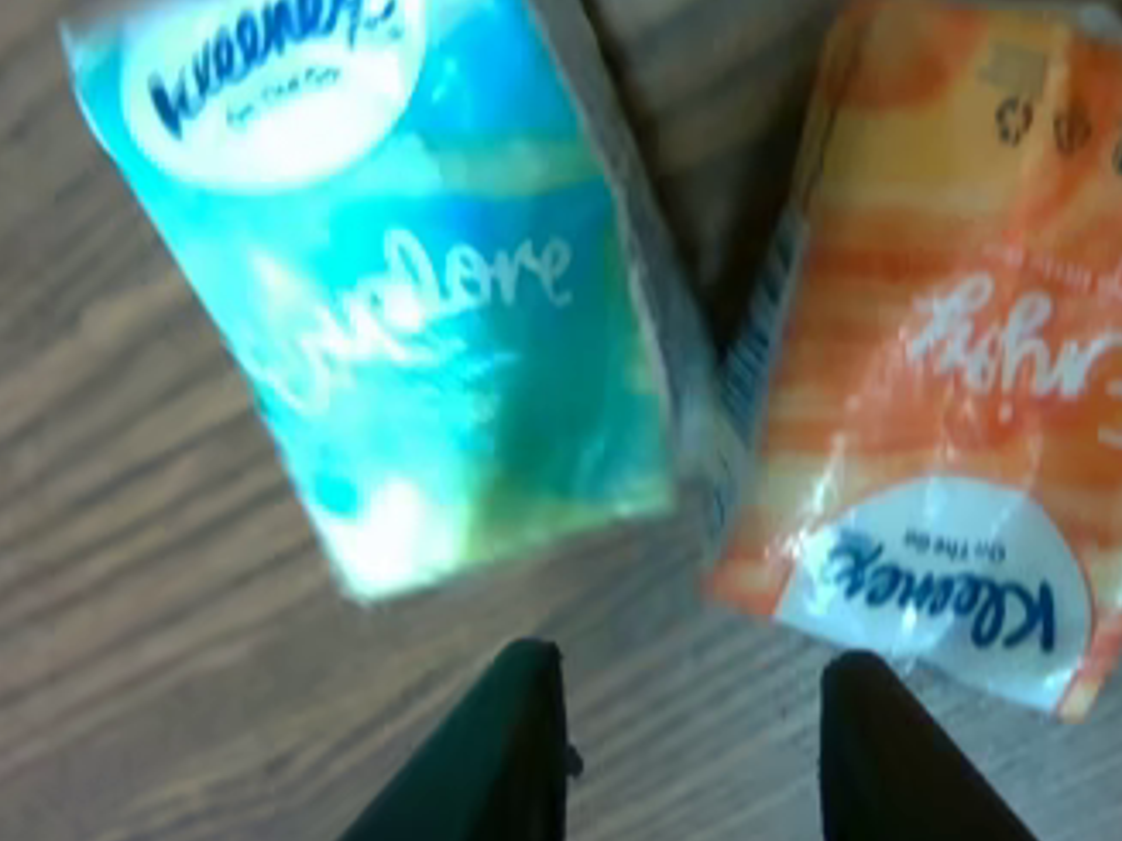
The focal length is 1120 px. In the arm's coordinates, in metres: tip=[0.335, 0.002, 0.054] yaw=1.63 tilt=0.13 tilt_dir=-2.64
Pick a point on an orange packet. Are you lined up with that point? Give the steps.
Orange packet: at (1044, 224)
Where the gripper would land: (721, 503)
Error right in the image ≈ 0.032 m
Error up in the image ≈ 0.034 m
Image right, in the arm's axes = (cos(yaw), sin(yaw)) = (cos(1.63), sin(1.63)) = (-0.059, 0.998)
Image up, in the arm's axes = (-sin(yaw), cos(yaw)) = (-0.998, -0.059)
Move = error right × image right + error up × image up = 0.032 × (-0.059, 0.998) + 0.034 × (-0.998, -0.059) = (-0.036, 0.030) m
Target = tip + move = (0.335, 0.002) + (-0.036, 0.030) = (0.299, 0.032) m
Distance to move = √((-0.036)² + 0.030²) = 0.047 m
Lined up (within 0.02 m)? 0.047 ≥ 0.02, so no
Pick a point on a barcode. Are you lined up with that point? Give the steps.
Barcode: at (749, 369)
Where the gripper would land: (721, 503)
Error right in the image ≈ 0.003 m
Error up in the image ≈ 0.015 m
Image right, in the arm's axes = (cos(yaw), sin(yaw)) = (cos(1.63), sin(1.63)) = (-0.059, 0.998)
Image up, in the arm's axes = (-sin(yaw), cos(yaw)) = (-0.998, -0.059)
Move = error right × image right + error up × image up = 0.003 × (-0.059, 0.998) + 0.015 × (-0.998, -0.059) = (-0.015, 0.002) m
Target = tip + move = (0.335, 0.002) + (-0.015, 0.002) = (0.320, 0.004) m
Distance to move = √((-0.015)² + 0.002²) = 0.015 m
Lined up (within 0.02 m)? 0.015 < 0.02, so yes
